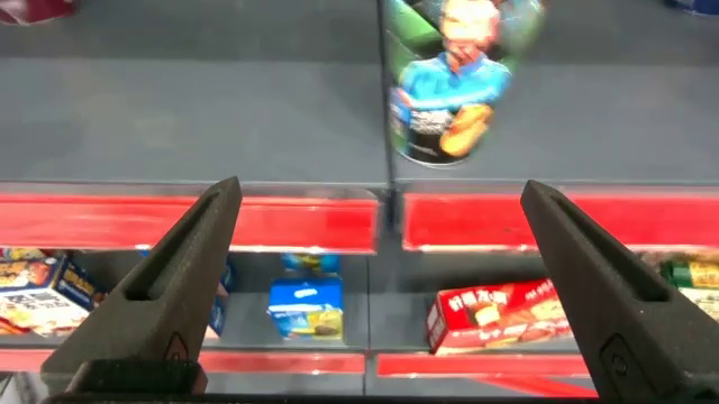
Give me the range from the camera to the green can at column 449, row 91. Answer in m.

I'd say 0.197 meters.

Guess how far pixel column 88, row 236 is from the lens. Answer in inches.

The camera is 9.6 inches from pixel column 88, row 236.

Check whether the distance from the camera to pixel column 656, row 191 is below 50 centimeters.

yes

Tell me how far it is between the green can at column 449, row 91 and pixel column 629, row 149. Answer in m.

0.147 meters or so.

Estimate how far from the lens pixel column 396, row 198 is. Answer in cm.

Pixel column 396, row 198 sits about 23.9 centimeters away.

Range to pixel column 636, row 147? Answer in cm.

Depth: 24.9 centimeters.

